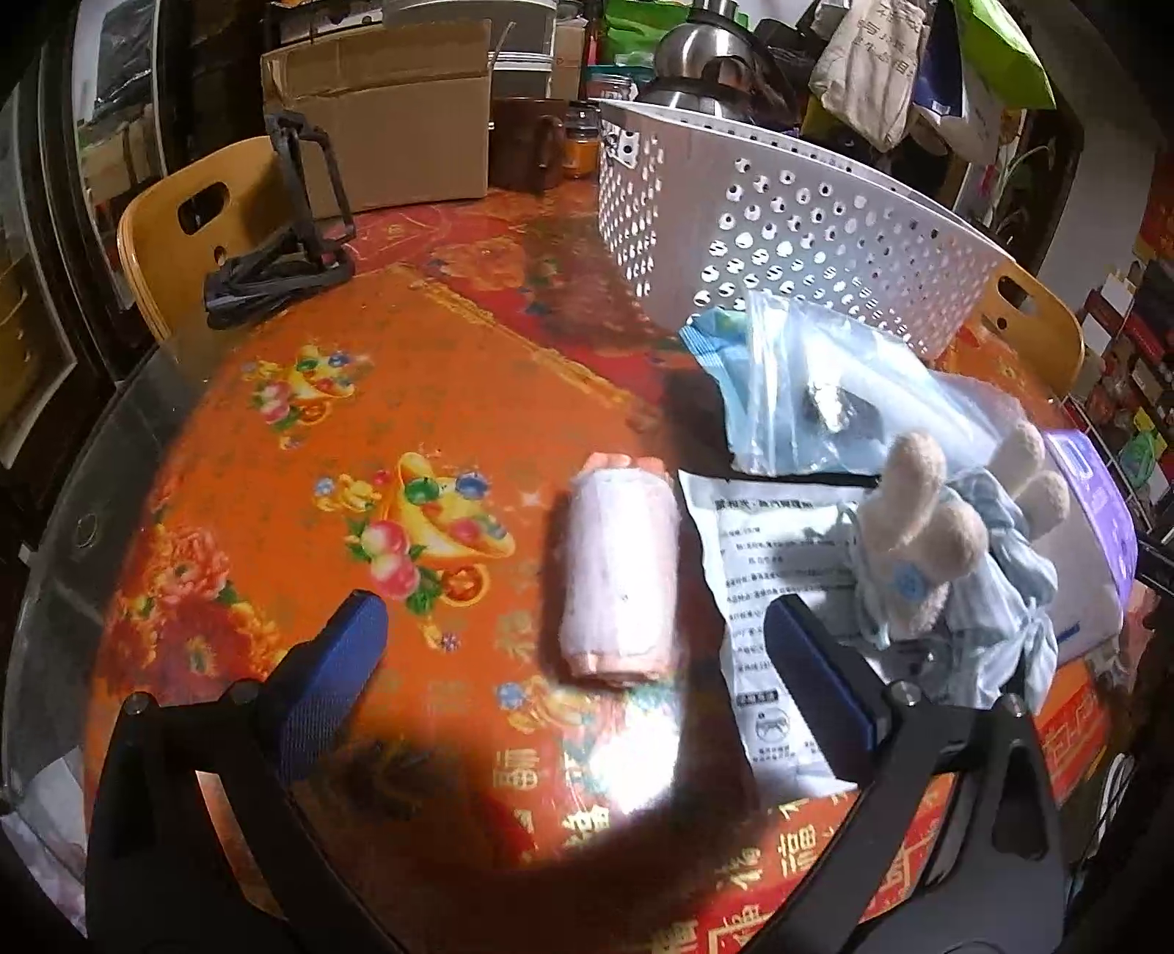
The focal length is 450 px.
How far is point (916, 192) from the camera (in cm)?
26.4
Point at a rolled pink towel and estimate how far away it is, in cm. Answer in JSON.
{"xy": [616, 573], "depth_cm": 12.2}
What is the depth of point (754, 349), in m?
0.145
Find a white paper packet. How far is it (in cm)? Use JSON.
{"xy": [771, 587], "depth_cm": 13.3}
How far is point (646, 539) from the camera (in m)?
0.129
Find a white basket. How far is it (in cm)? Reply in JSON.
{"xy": [793, 227], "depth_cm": 17.7}
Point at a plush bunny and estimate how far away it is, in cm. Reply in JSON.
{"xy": [932, 543], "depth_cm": 8.8}
